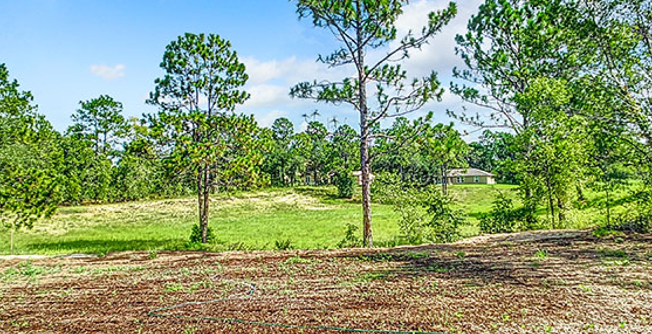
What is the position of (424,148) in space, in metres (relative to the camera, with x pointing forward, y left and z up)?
(13.80, -2.99, 0.57)

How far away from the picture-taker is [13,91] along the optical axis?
25.6 meters

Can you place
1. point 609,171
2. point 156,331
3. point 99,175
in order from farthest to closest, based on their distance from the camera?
point 99,175, point 609,171, point 156,331

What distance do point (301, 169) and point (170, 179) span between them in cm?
4945

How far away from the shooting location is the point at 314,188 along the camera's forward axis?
51.8m

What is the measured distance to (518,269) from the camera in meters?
7.81

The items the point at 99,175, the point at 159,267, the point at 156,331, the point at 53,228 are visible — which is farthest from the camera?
the point at 99,175

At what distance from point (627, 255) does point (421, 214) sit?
6.53 meters

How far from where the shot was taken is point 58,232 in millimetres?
24135

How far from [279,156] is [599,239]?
49.0 meters

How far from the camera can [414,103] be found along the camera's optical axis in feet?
44.4

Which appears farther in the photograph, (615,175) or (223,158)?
(223,158)

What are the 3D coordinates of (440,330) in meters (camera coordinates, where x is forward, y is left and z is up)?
(4.57, -1.15, -1.65)

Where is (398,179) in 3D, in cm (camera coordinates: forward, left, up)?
(1444, -230, -39)

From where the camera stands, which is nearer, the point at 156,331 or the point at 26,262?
the point at 156,331

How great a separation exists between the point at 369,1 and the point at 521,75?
9.57m

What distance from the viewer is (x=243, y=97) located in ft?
55.4

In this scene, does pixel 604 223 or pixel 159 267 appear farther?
pixel 604 223

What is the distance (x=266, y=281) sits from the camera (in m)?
7.77

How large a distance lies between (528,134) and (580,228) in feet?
12.0

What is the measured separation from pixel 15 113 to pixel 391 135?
15.9 m

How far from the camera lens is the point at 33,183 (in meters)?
14.8

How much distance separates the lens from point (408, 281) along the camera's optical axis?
7.16m
